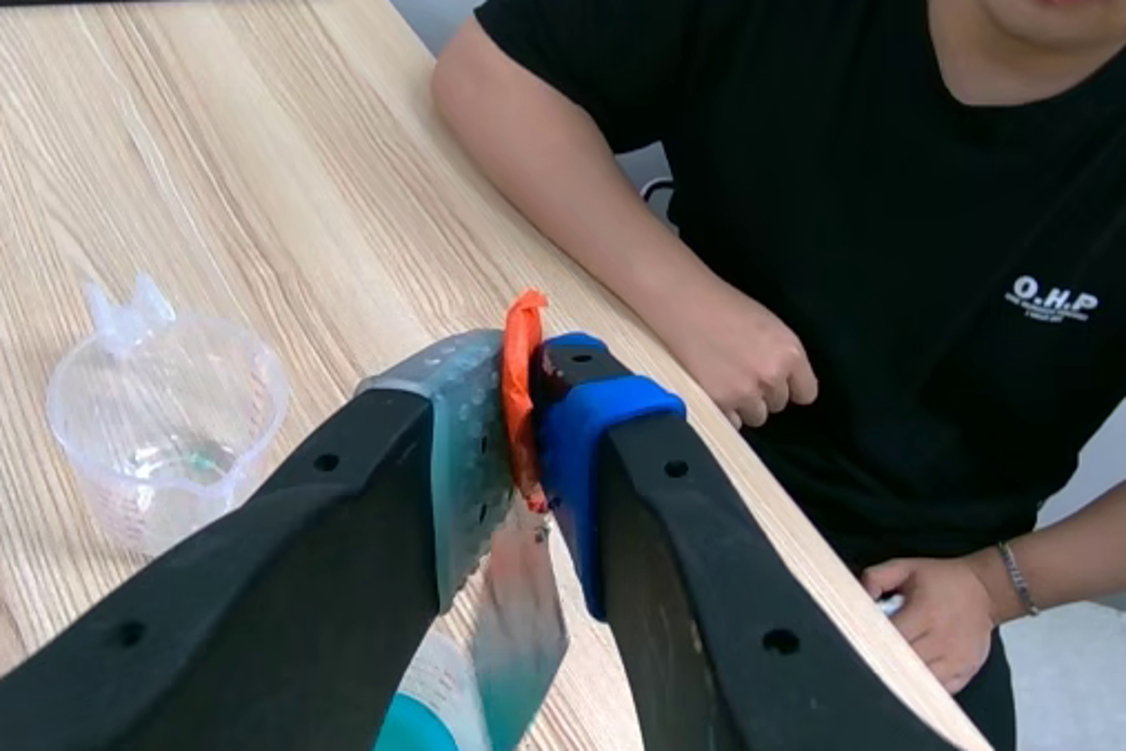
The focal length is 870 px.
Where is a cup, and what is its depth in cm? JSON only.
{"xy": [165, 407], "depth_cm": 45.1}
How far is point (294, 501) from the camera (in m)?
0.08
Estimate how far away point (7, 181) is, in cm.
52.1
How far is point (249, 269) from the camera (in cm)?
53.8
